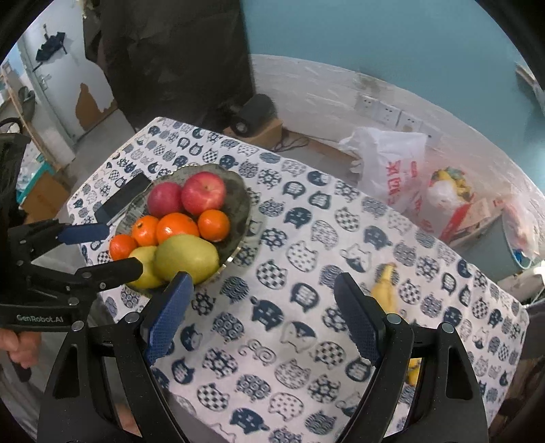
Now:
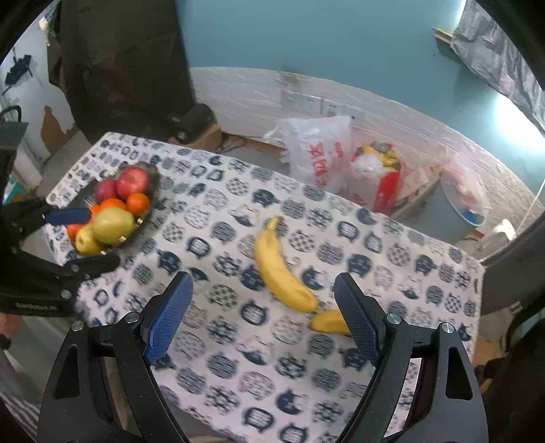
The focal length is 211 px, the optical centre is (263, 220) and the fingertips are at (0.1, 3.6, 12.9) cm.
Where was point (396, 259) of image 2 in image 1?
[477, 312]
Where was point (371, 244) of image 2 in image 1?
[464, 297]
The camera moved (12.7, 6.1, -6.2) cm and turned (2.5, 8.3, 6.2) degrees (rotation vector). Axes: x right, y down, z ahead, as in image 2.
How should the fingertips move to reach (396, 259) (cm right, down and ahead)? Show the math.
In image 1: (477, 312)
Lens distortion: too large to triangulate
Estimated depth ≈ 28.8 cm
Right of the camera ≈ 21.6 cm
Down from the camera ≈ 6.3 cm
Offset = (right, down, depth) - fingertips = (21.6, 6.3, 28.8) - (0.1, 3.6, 12.9) = (21.5, 2.7, 15.9) cm
Is that point where the fingertips would close? no
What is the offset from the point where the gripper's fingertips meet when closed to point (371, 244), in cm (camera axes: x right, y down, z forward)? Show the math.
In image 1: (464, 297)
Lens distortion: too large to triangulate
Estimated depth ≈ 30.2 cm
Right of the camera ≈ 17.1 cm
Down from the camera ≈ 3.8 cm
Offset = (right, down, depth) - fingertips = (17.1, 3.8, 30.2) - (0.1, 3.6, 12.9) = (17.0, 0.2, 17.3) cm
Is that point where the fingertips would close? no
